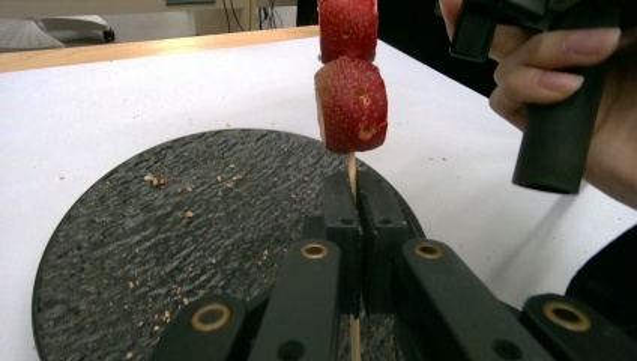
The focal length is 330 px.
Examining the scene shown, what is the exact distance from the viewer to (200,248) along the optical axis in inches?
7.49

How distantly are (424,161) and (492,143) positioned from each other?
0.104 m

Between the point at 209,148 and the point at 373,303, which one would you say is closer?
the point at 373,303

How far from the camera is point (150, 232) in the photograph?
189mm

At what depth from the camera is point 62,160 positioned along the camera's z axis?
9.25 inches

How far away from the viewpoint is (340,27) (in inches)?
3.68

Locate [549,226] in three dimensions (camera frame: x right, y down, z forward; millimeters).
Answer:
(193, 38, 271)

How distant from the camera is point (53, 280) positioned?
15.0cm

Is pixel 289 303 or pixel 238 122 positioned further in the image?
pixel 238 122

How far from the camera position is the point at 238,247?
19.6 cm

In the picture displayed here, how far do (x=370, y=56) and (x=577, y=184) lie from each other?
9.8 centimetres

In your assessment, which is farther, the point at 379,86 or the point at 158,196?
the point at 158,196

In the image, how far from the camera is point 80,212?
0.179 m

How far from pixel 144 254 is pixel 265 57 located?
1.038 feet

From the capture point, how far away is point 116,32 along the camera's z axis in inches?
67.67

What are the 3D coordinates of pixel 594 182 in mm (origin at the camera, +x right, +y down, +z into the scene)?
(115, 1, 135)

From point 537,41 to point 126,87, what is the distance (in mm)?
335
